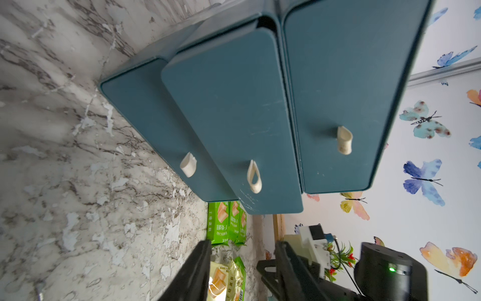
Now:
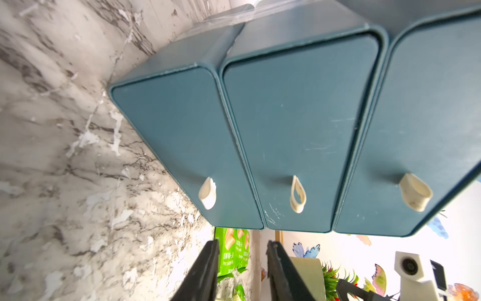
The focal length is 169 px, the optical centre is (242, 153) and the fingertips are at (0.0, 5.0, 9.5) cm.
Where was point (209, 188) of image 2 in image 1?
[189, 160]
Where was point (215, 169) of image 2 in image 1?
[191, 147]
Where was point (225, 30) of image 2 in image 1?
[188, 28]
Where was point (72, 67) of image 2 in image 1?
[70, 71]
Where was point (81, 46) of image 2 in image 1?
[75, 54]
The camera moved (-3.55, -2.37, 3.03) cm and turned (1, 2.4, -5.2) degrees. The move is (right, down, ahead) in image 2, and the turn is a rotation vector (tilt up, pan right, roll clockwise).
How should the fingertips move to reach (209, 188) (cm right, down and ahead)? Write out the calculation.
In image 1: (189, 160)
Lens distortion: small
Corrected for the turn = (189, 160) rotated by (-1, -2.4, 5.2) degrees = (181, 158)
Disparity in y = 158 - 188 = -30 px
Pixels from centre = 158 - 153 = 5 px
Depth = (focal length * move down - pixels from centre * move ahead) / disparity = (169 * (-2.37) - 5 * 3.03) / (-30) = (-400.53 - 15.15) / (-30) = -415.68 / (-30) = 13.9 cm
Right of the camera: about -2.7 cm
Down from the camera: about 2.7 cm
From the fingertips = (right, down, depth) - fingertips = (-2.7, 2.7, 13.9) - (0.0, 5.0, 9.5) = (-2.7, -2.3, 4.4) cm
Between the fingers? no
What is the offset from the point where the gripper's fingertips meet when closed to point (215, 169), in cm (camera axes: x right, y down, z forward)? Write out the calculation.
In image 1: (191, 147)
Lens distortion: small
Corrected for the turn = (191, 147) rotated by (-1, -2.4, 5.2) degrees = (184, 145)
Disparity in x = 184 - 215 = -31 px
Pixels from centre = 184 - 242 = -58 px
Depth = (focal length * move right - pixels from centre * move ahead) / disparity = (169 * (-3.55) - (-58) * 3.03) / (-31) = (-599.95 - (-175.74)) / (-31) = -424.21 / (-31) = 13.7 cm
Right of the camera = (x - centre x) * depth / focal length = (215 - 242) * 13.7 / 169 = -2.2 cm
Down from the camera = (y - centre y) * depth / focal length = (169 - 153) * 13.7 / 169 = 1.3 cm
From the fingertips = (right, down, depth) - fingertips = (-2.2, 1.3, 13.7) - (0.0, 5.0, 9.5) = (-2.2, -3.7, 4.2) cm
Between the fingers? no
